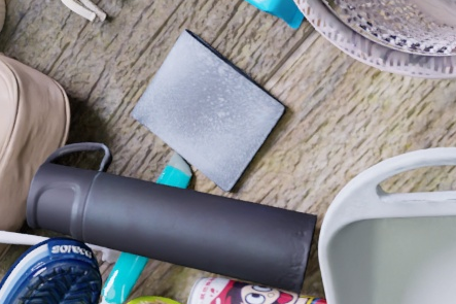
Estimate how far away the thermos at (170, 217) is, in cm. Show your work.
Edge pixels: (32, 177), (309, 252)
Actual span parallel to the image plane: about 24.6 cm
Span in the image = sqrt((309 - 32)^2 + (252 - 177)^2) = 287 px
Focal length: about 940 px
Depth = focal length * actual span / span in the image = 940 * 24.6 / 287 = 80.6 cm
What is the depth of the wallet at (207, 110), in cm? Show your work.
Edge pixels: (157, 70), (258, 151)
Actual span parallel to the image plane: about 11.5 cm
Span in the image = sqrt((258 - 157)^2 + (151 - 70)^2) = 129 px
Depth = focal length * actual span / span in the image = 940 * 11.5 / 129 = 83.8 cm
